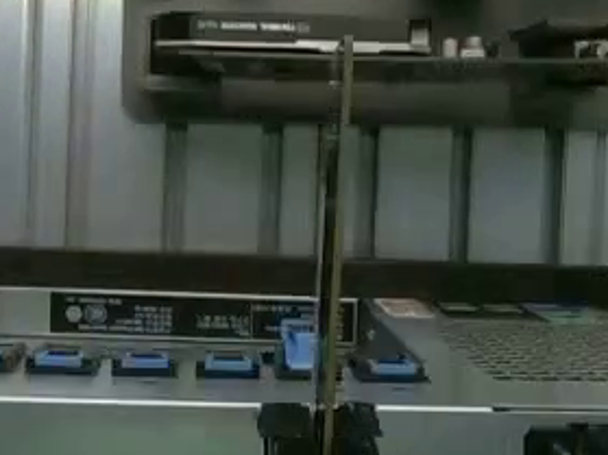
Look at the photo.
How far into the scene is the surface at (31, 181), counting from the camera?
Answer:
342 millimetres
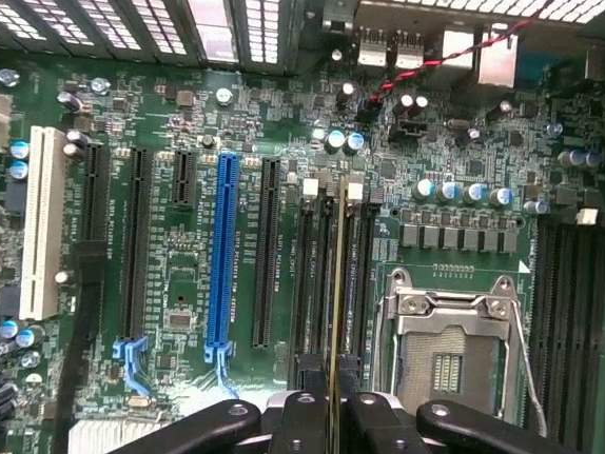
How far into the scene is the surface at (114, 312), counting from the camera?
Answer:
199 millimetres
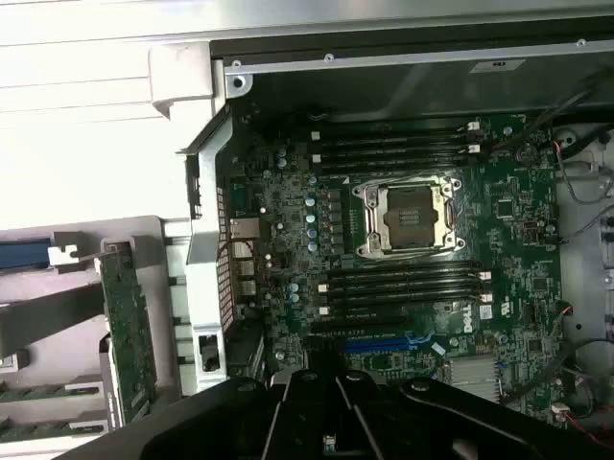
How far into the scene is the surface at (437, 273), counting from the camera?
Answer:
355 millimetres
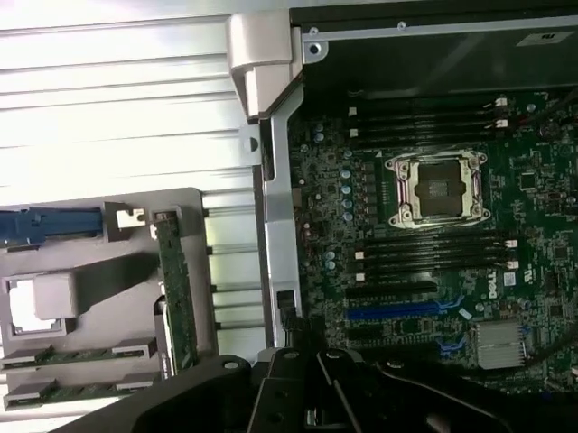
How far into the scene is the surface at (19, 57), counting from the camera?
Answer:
366 millimetres
